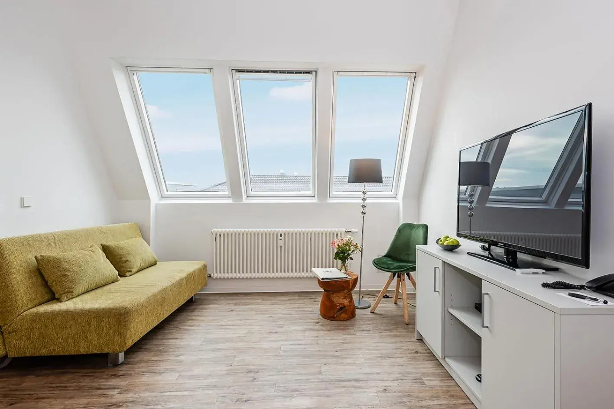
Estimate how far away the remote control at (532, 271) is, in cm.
185.9
